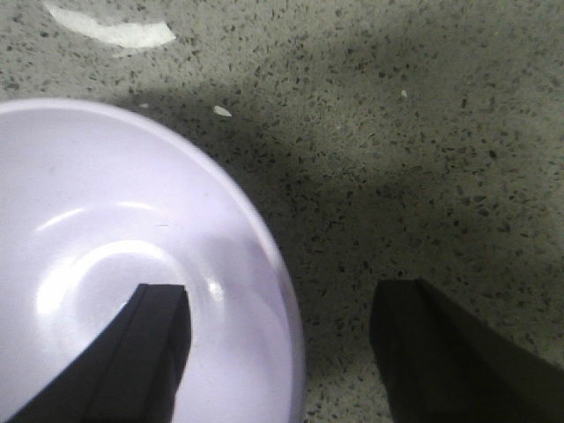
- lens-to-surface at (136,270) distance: 0.16 m
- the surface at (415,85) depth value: 0.16 m
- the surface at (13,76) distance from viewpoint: 0.18 m
